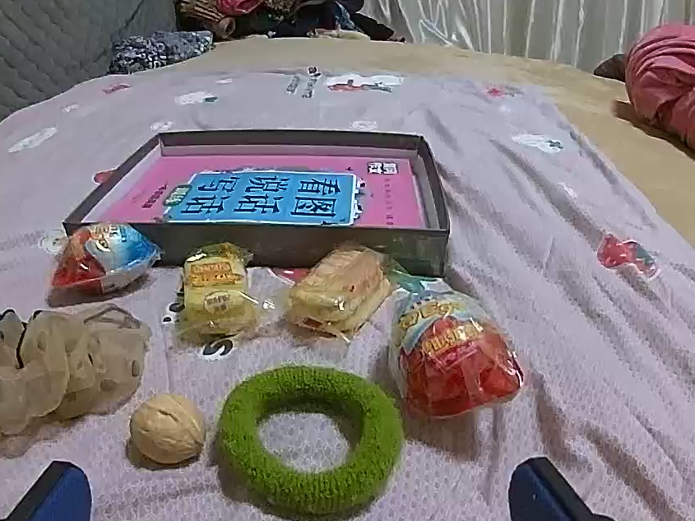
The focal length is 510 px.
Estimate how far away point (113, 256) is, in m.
0.332
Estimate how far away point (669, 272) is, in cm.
34.6
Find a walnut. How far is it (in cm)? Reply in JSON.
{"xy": [167, 430], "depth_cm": 20.8}
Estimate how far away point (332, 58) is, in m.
1.202
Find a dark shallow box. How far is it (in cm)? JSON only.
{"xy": [308, 247], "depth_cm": 36.4}
